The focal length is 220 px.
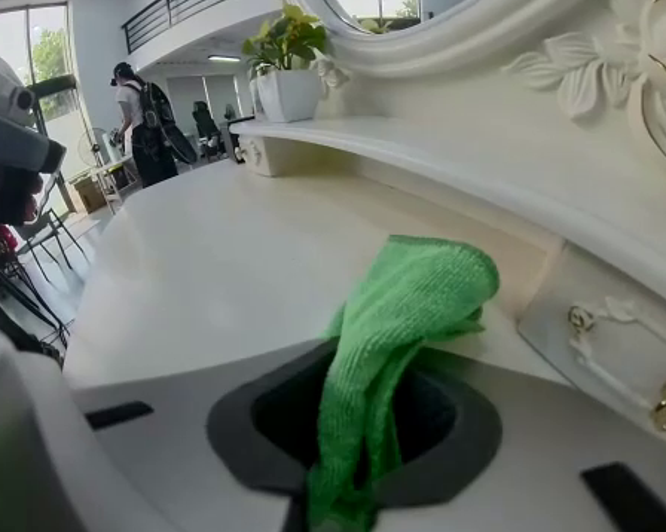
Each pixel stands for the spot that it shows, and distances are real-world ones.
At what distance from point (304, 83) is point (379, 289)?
0.951 feet

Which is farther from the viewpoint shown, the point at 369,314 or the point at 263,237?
the point at 263,237

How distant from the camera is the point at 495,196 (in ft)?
0.25

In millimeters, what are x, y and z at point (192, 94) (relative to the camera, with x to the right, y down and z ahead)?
(-3341, -3734, 3820)

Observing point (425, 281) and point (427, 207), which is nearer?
point (425, 281)

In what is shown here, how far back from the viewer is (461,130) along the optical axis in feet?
0.54

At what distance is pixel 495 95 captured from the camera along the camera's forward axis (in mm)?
124

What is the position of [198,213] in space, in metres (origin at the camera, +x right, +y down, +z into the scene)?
(-0.194, -0.070, 0.294)

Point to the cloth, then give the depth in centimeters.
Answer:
(382, 344), 8.0 centimeters

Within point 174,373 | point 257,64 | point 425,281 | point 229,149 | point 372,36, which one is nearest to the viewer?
point 425,281

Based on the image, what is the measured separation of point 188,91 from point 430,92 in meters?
6.17

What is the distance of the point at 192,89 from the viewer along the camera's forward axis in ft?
12.34

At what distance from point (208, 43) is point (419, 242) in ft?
17.95

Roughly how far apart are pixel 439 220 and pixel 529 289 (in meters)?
0.11

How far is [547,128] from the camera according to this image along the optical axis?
104 millimetres

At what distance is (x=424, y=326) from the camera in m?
0.07

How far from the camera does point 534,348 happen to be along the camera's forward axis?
0.332ft

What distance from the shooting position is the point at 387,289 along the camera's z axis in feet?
0.29

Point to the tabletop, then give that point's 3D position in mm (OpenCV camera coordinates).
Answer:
(211, 254), at (-120, -9, 212)
